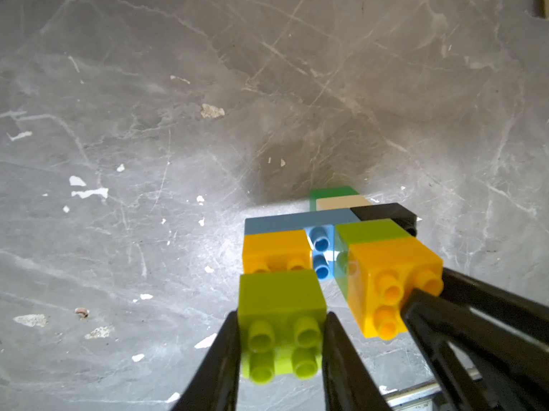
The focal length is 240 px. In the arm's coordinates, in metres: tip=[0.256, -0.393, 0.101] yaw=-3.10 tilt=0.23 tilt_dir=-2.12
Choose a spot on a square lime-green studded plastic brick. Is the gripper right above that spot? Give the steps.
Square lime-green studded plastic brick: at (281, 310)
Where the gripper would land: (277, 327)
Offset right in the image: about 0.001 m
Offset up in the image: about 0.015 m
Image right, in the arm's axes = (cos(yaw), sin(yaw)) = (cos(-3.10), sin(-3.10)) = (-0.999, -0.042)
Image up, in the arm's axes = (-sin(yaw), cos(yaw)) = (0.042, -0.999)
Move = offset right * image right + offset up * image up = 0.001 * (-0.999, -0.042) + 0.015 * (0.042, -0.999) = (0.000, -0.015) m
Target = tip + move = (0.256, -0.393) + (0.000, -0.015) = (0.256, -0.408) m
Length of the move = sqrt(0.000^2 + (-0.015)^2) = 0.015 m
Lined up (within 0.02 m)? 0.015 < 0.02, so yes
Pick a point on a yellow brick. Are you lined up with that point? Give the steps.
Yellow brick: at (393, 266)
Where the gripper would land: (277, 327)
Offset right in the image: about 0.045 m
Offset up in the image: about 0.024 m
Image right, in the arm's axes = (cos(yaw), sin(yaw)) = (cos(-3.10), sin(-3.10)) = (-0.999, -0.042)
Image up, in the arm's axes = (-sin(yaw), cos(yaw)) = (0.042, -0.999)
Move = offset right * image right + offset up * image up = 0.045 * (-0.999, -0.042) + 0.024 * (0.042, -0.999) = (-0.044, -0.026) m
Target = tip + move = (0.256, -0.393) + (-0.044, -0.026) = (0.212, -0.419) m
Length of the move = sqrt((-0.044)^2 + (-0.026)^2) = 0.051 m
Lined up (within 0.02 m)? 0.051 >= 0.02, so no
